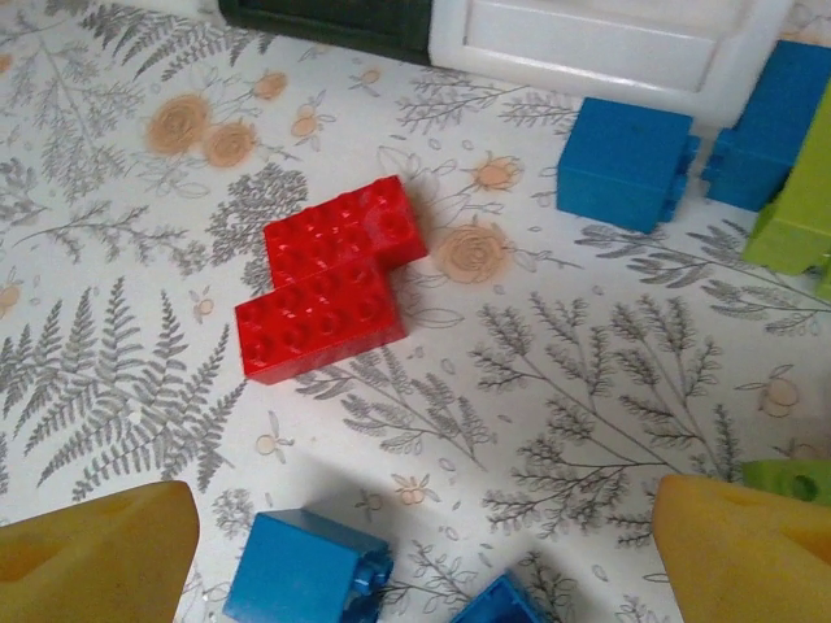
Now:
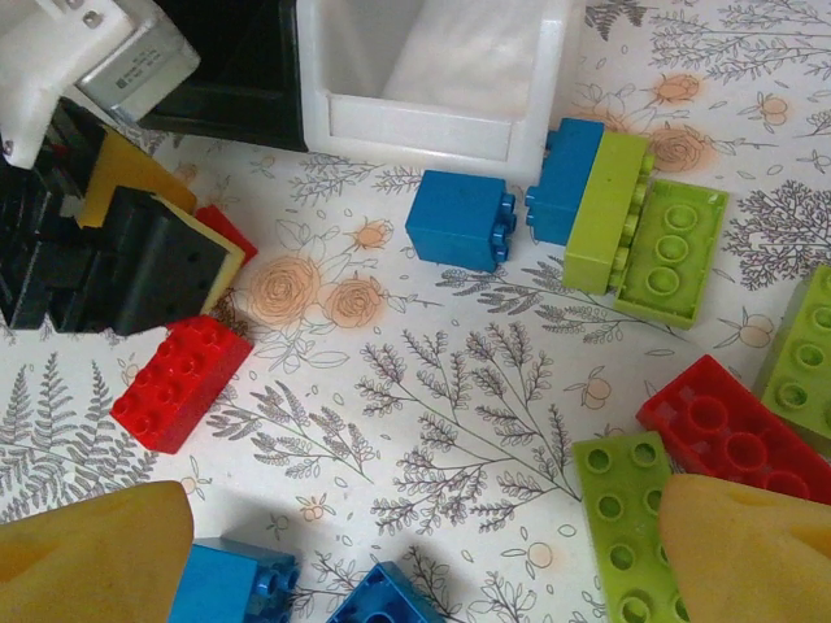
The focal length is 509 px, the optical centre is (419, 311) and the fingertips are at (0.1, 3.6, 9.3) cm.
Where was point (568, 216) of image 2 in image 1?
[775, 171]
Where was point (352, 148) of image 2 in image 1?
[490, 63]
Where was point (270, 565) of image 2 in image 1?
[364, 554]
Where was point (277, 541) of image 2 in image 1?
[368, 523]
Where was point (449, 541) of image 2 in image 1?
[579, 553]
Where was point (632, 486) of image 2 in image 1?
out of view
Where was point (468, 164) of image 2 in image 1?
[642, 93]
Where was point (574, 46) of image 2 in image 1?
out of view
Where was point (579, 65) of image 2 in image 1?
out of view
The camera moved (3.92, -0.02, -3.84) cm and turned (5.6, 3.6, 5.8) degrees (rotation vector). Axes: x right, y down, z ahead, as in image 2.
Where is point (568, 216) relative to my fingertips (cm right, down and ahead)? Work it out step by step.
Match in image 1: (775, 171)
Lens distortion: small
Corrected for the turn = (775, 171) rotated by (-5.6, -3.6, -5.8) degrees = (709, 196)
Disparity in x = 709 - 568 = 141 px
Pixels from centre = 709 - 419 = 290 px
Depth = (focal length × move right - pixels from centre × move ahead) / disparity = (509 × 3.92 - 290 × (-3.84)) / 141 = (1995.28 - (-1113.6)) / 141 = 3108.88 / 141 = 22.0 cm
Right of the camera = (x - centre x) × depth / focal length = (568 - 419) × 22.0 / 509 = 6.4 cm
Down from the camera = (y - centre y) × depth / focal length = (216 - 311) × 22.0 / 509 = -4.1 cm
Offset = (right, down, depth) - fingertips = (6.4, -4.1, 22.0) - (0.1, 3.6, 9.3) = (6.3, -7.7, 12.7) cm
Would the fingertips close on that exact spot? no
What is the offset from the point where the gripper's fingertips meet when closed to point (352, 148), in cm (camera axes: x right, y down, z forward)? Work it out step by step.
Match in image 1: (490, 63)
Lens distortion: small
Corrected for the turn = (490, 63) rotated by (-5.6, -3.6, -5.8) degrees = (434, 119)
Disparity in x = 434 - 352 = 82 px
Pixels from centre = 434 - 419 = 15 px
Depth = (focal length × move right - pixels from centre × move ahead) / disparity = (509 × 3.92 - 15 × (-3.84)) / 82 = (1995.28 - (-57.6)) / 82 = 2052.88 / 82 = 25.0 cm
Right of the camera = (x - centre x) × depth / focal length = (352 - 419) × 25.0 / 509 = -3.3 cm
Down from the camera = (y - centre y) × depth / focal length = (148 - 311) × 25.0 / 509 = -8.0 cm
Offset = (right, down, depth) - fingertips = (-3.3, -8.0, 25.0) - (0.1, 3.6, 9.3) = (-3.4, -11.6, 15.7) cm
Would the fingertips close on that exact spot? no
